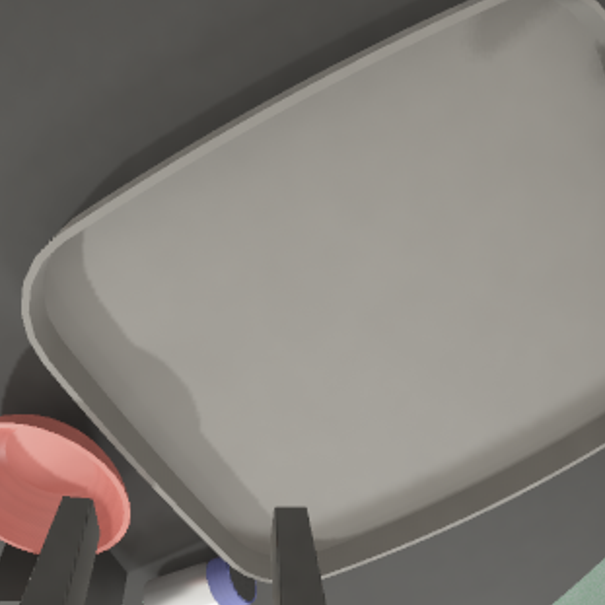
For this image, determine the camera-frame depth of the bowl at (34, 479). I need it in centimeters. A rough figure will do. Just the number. 25
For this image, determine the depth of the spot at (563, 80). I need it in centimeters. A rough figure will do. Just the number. 19
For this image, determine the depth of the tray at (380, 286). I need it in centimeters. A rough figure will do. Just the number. 22
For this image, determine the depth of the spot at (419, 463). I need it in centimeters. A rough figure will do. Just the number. 27
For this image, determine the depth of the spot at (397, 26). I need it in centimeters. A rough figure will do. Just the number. 18
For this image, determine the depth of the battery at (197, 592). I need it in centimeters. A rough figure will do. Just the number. 27
